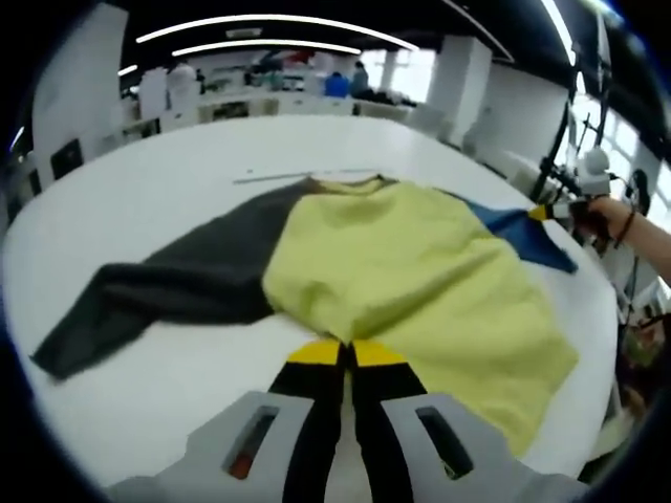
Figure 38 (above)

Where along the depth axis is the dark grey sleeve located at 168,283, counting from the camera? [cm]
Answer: 13.9 centimeters
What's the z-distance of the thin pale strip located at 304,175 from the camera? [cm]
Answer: 33.0 centimeters
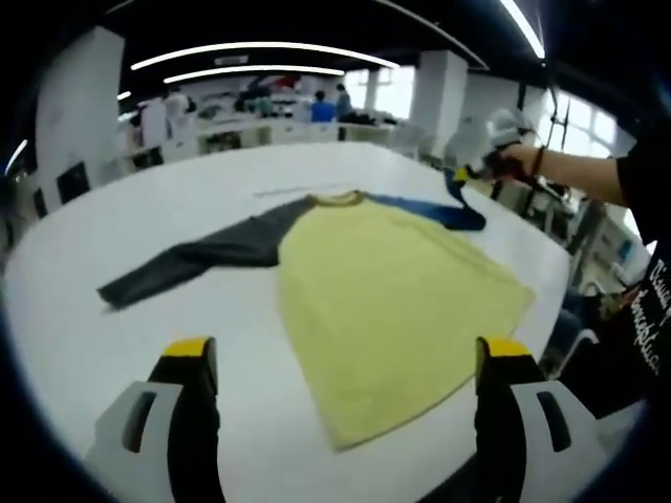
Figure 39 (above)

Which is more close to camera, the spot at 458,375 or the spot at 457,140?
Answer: the spot at 458,375
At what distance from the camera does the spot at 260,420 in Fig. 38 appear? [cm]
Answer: 5.0 centimeters
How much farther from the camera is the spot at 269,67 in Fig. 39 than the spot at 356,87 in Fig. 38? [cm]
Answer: 59.5 centimeters
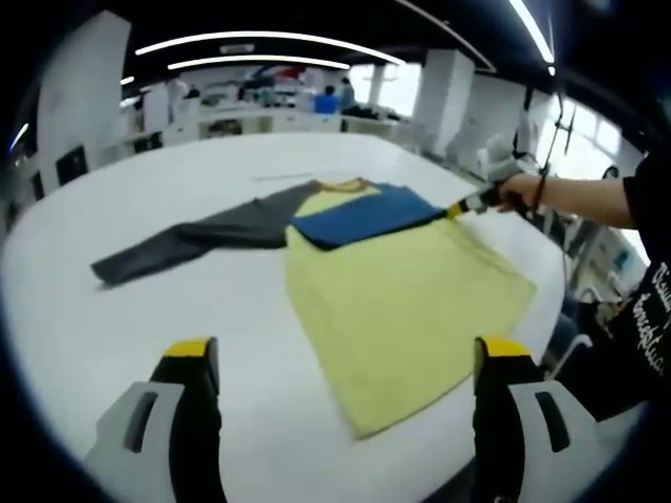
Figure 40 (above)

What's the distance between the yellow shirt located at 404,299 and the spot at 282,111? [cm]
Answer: 264.4 centimeters
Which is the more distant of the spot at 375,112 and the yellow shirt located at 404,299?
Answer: the spot at 375,112
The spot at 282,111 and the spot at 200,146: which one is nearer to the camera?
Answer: the spot at 200,146
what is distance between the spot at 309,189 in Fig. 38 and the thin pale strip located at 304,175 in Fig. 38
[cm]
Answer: 6.3 centimeters
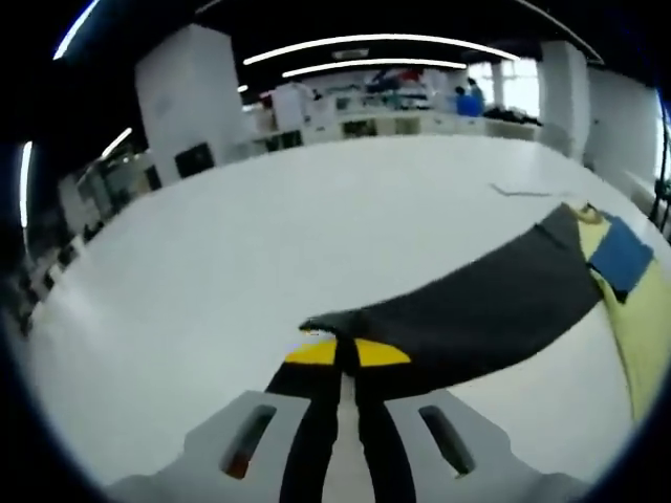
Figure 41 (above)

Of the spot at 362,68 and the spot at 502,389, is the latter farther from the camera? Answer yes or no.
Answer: no
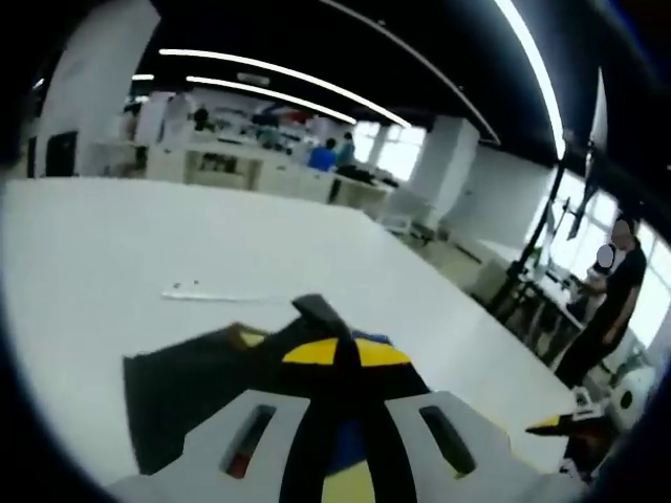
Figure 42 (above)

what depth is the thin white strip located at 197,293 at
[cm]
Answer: 28.0 centimeters
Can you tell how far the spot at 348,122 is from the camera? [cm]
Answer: 573.5 centimeters
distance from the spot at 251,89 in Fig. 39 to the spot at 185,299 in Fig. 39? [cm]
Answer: 643.4 centimeters
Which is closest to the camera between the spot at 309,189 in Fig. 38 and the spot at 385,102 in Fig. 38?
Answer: the spot at 309,189 in Fig. 38
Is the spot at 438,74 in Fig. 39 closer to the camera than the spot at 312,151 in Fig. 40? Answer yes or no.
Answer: no
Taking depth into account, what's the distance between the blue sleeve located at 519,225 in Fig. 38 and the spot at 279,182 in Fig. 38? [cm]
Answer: 39.6 centimeters
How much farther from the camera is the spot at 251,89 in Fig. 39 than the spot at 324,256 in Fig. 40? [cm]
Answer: 421.2 centimeters
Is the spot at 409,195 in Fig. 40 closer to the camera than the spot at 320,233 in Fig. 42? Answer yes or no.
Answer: yes
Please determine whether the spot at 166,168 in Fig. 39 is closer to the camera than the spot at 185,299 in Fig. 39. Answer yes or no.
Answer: no
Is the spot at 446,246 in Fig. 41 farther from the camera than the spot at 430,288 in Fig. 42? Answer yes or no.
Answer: no
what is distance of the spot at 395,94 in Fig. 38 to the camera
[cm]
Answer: 340.2 centimeters
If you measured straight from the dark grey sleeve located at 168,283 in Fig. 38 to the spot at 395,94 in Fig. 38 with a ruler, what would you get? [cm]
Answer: 448.0 centimeters
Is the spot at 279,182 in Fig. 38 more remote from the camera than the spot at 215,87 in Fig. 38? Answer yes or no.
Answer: no
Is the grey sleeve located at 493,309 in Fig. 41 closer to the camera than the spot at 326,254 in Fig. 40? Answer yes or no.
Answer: yes
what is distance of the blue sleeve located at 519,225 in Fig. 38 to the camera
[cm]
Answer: 29.3 centimeters
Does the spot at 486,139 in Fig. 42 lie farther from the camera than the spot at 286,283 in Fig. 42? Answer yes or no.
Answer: yes
